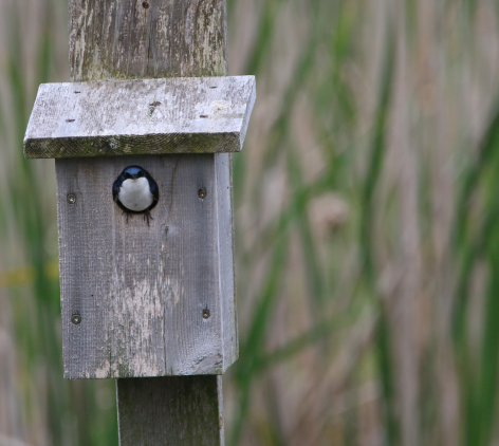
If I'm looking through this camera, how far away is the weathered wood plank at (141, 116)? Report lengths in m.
Roughly 0.932 m
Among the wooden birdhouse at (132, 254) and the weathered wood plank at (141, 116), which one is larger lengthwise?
The wooden birdhouse
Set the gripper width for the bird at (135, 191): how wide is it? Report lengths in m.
Roughly 0.039 m
